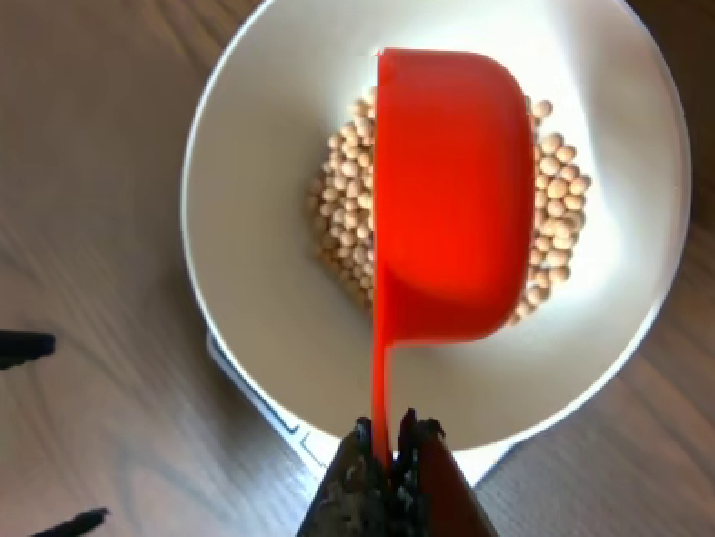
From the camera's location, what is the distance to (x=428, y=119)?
0.096m

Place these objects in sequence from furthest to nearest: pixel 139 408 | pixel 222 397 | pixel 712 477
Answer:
pixel 139 408
pixel 222 397
pixel 712 477

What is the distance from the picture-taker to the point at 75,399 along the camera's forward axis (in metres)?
0.388

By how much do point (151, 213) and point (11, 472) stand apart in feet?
0.711

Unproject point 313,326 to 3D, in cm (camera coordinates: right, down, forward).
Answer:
(-1.7, 2.4, 24.1)

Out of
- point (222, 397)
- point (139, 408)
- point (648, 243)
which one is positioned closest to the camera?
point (648, 243)

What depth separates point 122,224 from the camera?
0.369 meters

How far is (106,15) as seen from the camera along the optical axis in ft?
1.232

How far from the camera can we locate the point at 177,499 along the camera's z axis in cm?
35.2

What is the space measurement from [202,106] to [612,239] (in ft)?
0.502

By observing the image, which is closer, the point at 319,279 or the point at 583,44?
the point at 583,44

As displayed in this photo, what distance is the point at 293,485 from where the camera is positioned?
0.319 m

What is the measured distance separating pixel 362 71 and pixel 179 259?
170 millimetres

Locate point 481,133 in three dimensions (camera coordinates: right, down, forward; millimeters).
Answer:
(20, -22, 96)

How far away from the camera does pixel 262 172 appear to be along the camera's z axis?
242 millimetres

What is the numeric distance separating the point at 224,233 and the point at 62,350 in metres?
0.226

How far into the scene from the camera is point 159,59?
35.8 centimetres

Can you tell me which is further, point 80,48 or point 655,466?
point 80,48

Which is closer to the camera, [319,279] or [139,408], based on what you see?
[319,279]

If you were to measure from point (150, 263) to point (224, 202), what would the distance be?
151 millimetres

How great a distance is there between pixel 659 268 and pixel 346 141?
14.2 centimetres

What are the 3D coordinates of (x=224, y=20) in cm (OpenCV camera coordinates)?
(-7.6, -14.1, 33.8)

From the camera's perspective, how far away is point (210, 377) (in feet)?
1.120
